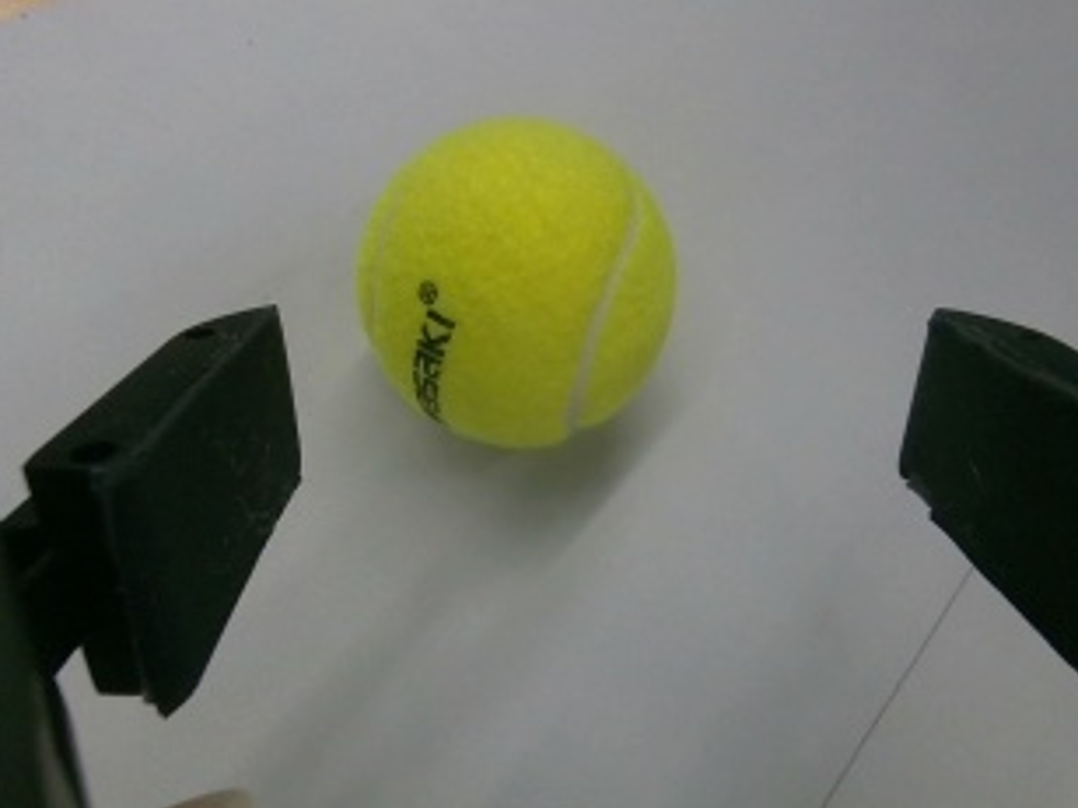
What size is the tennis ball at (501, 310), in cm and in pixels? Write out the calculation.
Actual span ≈ 6.1 cm
Opposite edges: (444, 426), (588, 138)
Span in the image = sqrt((588 - 444)^2 + (426 - 138)^2) = 322 px
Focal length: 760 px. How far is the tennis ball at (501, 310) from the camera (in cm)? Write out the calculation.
Depth = focal length * actual span / span in the image = 760 * 6.1 / 322 = 14.4 cm
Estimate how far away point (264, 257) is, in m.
0.195
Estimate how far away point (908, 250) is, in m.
0.228
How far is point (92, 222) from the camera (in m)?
0.193
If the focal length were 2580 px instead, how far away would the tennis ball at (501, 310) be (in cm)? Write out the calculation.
Depth = focal length * actual span / span in the image = 2580 * 6.1 / 322 = 48.9 cm
